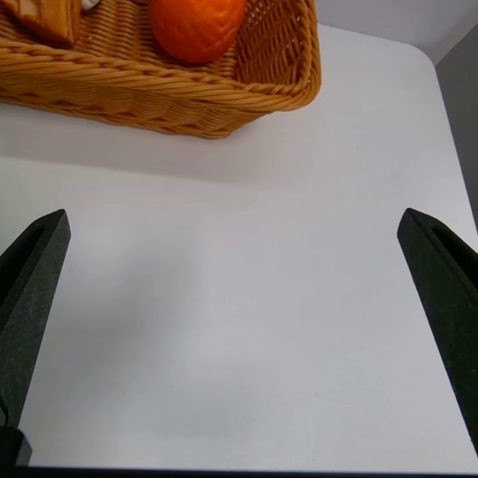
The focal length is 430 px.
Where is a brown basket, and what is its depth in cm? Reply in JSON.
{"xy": [110, 80], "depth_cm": 24.9}
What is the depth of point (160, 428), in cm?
25.8
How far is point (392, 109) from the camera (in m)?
0.414
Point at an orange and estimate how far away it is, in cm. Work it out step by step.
Pixel: (196, 25)
Edge pixels: (153, 31), (238, 31)
Span in the image = 238 - 153 = 85 px
True span: about 6.5 cm
Distance = focal length * true span / span in the image = 430 * 6.5 / 85 = 32.9 cm
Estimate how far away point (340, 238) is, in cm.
34.1
